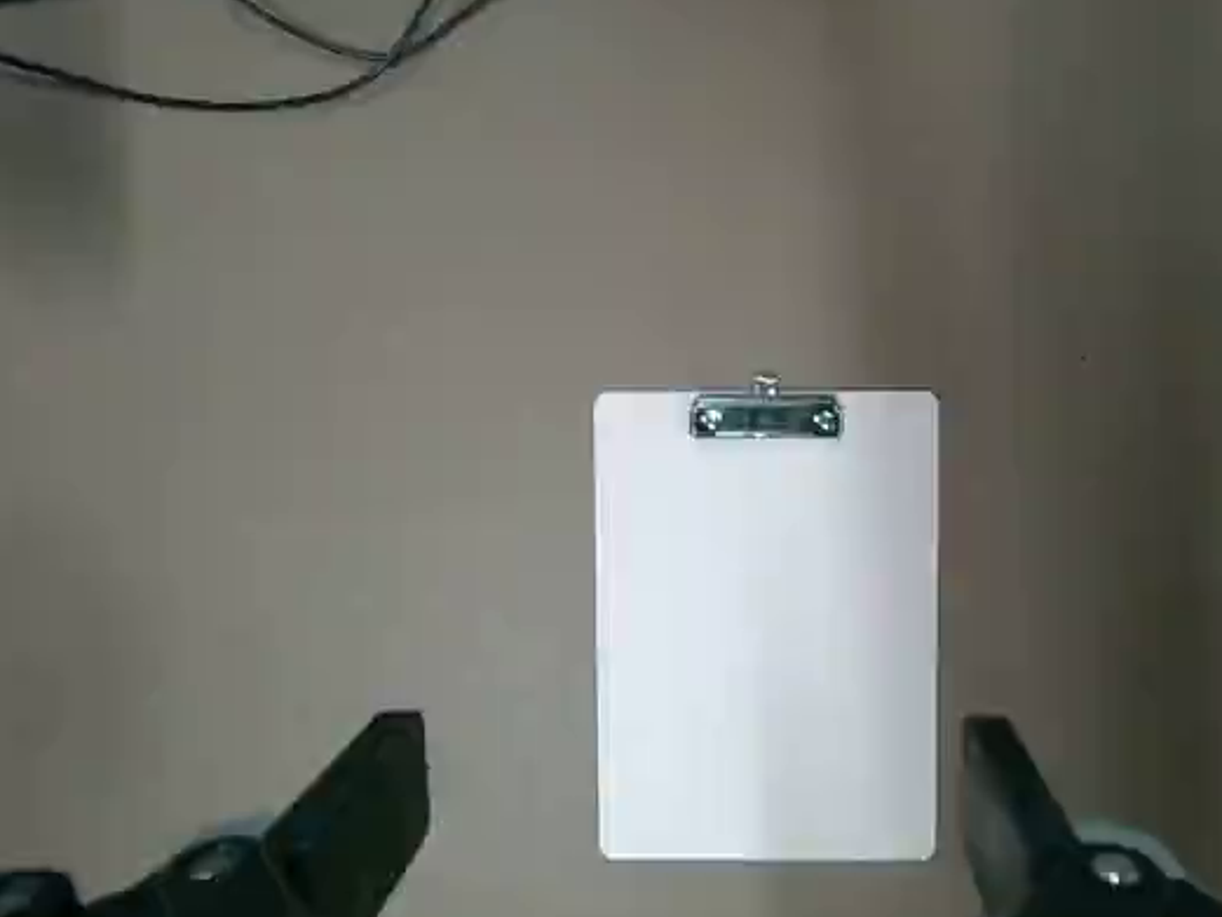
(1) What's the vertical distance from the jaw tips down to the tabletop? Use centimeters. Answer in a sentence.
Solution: I'd estimate 44.0 cm.
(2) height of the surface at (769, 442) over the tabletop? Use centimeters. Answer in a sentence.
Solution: It's 0.0 cm up.
